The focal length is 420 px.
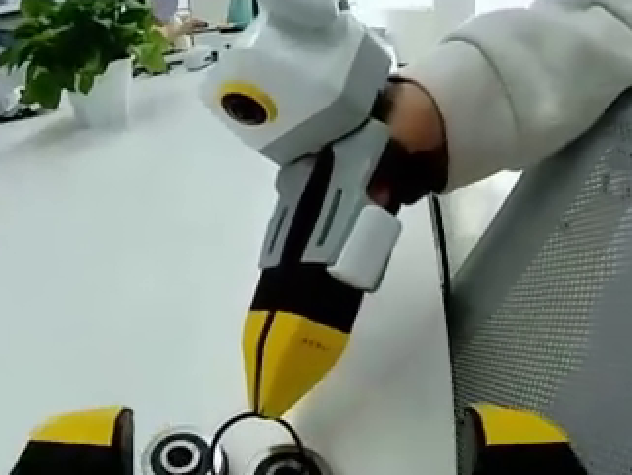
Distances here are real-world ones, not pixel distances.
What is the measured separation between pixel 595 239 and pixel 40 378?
0.362m

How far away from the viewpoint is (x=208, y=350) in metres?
0.260

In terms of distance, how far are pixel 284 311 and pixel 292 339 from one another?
15 millimetres

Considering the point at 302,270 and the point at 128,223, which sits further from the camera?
the point at 128,223

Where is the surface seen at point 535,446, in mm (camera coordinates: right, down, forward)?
(52, 50, 79)

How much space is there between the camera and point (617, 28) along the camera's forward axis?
18.0 cm

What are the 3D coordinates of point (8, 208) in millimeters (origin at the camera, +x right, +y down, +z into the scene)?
(-418, -37, 449)

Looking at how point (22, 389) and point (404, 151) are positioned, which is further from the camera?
point (22, 389)

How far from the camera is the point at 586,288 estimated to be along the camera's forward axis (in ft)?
0.632

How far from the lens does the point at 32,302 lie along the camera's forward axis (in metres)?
0.293

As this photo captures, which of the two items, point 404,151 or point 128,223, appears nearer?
point 404,151

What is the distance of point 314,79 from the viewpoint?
0.159 meters

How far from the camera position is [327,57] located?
162 mm

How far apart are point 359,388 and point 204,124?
0.594 m

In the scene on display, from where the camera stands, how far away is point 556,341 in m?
0.199

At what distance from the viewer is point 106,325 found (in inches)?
10.85

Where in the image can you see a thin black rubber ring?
(255, 419)

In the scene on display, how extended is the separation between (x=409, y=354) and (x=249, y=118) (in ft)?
0.573
